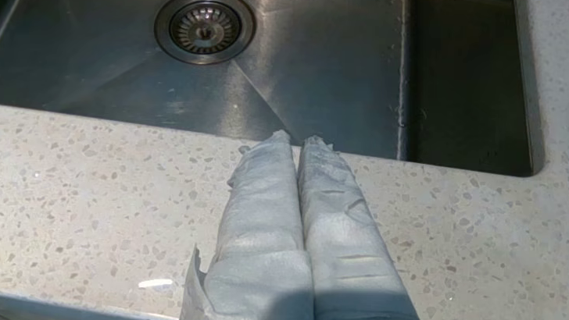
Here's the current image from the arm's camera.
Question: i need the depth for the spot at <539, 311>
A. 37.3 centimetres B. 21.9 centimetres
Answer: B

Question: Looking at this photo, would you say the spot at <283, 59> is nearer to the camera than the spot at <458, 276>?
A. No B. Yes
Answer: A

Question: how far away is the spot at <283, 59> from the spot at <458, 276>
A. 37.6 centimetres B. 24.5 centimetres
Answer: A

Question: camera to the spot at <416, 43> distance pls
A. 12.3 centimetres B. 26.0 centimetres C. 117.7 centimetres D. 55.4 centimetres
Answer: D

Question: What depth does the camera see the spot at <563, 211> at?
A. 56.5 centimetres B. 24.4 centimetres C. 37.1 centimetres D. 16.0 centimetres
Answer: B

Question: Work out how far the spot at <285, 64> is from the spot at <563, 211>.
A. 24.6 centimetres B. 36.0 centimetres
Answer: B

Question: depth from camera for the spot at <445, 272>
A. 22.7 centimetres B. 72.9 centimetres C. 40.7 centimetres D. 130.6 centimetres
Answer: A

Question: What's the depth to the spot at <285, 64>?
A. 55.4 centimetres B. 26.2 centimetres C. 12.4 centimetres D. 5.9 centimetres
Answer: A

